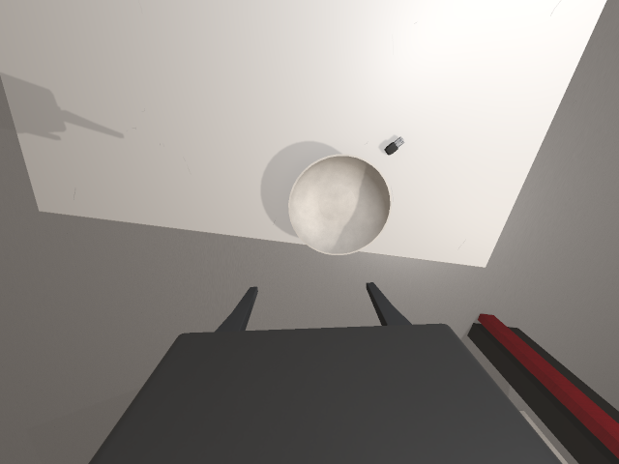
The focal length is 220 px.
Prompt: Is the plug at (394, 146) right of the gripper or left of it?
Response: right

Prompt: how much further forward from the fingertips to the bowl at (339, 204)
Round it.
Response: 0.27m

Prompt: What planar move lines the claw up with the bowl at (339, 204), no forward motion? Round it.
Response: right by 0.06m, up by 0.00m

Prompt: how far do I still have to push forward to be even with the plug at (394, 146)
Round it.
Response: 0.27m

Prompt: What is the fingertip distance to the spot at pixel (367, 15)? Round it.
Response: 0.41m

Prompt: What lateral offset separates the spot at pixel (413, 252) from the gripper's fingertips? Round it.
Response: right by 0.22m

